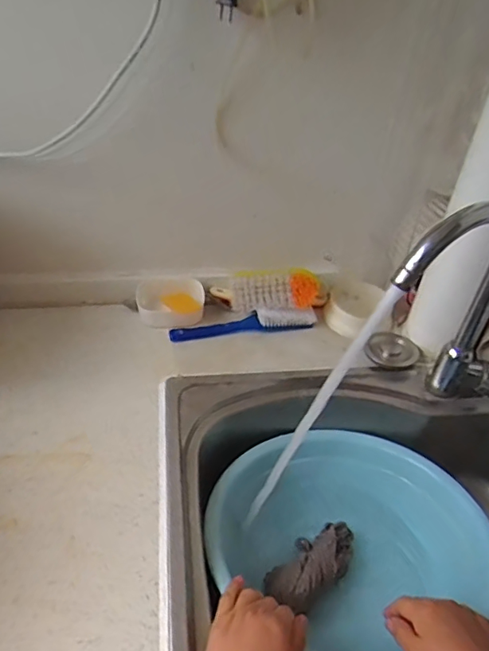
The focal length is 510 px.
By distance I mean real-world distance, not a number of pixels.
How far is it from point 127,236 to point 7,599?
0.530 metres

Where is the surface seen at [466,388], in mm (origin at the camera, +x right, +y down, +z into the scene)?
(318, 91, 733)

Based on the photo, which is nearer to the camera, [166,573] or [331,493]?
[166,573]

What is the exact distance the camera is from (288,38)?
608 mm

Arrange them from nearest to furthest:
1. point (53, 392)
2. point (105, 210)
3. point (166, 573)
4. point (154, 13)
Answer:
point (166, 573), point (154, 13), point (53, 392), point (105, 210)

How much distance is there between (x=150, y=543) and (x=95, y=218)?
1.635 ft

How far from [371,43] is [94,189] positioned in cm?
43.7

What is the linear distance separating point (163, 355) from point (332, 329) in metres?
0.276

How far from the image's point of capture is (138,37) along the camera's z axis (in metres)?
0.600

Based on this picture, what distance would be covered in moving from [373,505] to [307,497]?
0.097 meters

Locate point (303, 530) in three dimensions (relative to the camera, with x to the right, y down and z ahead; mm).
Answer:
(85, 293, 729)

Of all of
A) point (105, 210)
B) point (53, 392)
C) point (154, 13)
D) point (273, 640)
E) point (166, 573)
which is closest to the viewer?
point (273, 640)

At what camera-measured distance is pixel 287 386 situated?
729mm

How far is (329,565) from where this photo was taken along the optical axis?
638mm

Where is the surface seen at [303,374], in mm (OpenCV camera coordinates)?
(86, 72, 748)

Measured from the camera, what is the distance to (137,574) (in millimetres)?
528

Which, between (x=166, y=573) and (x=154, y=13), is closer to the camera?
(x=166, y=573)

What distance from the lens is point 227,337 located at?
79.3cm

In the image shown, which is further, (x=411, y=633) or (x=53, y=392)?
(x=53, y=392)

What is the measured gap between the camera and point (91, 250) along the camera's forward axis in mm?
829

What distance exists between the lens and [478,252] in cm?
65.7

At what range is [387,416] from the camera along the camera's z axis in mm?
750

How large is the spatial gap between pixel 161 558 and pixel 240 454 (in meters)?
0.179
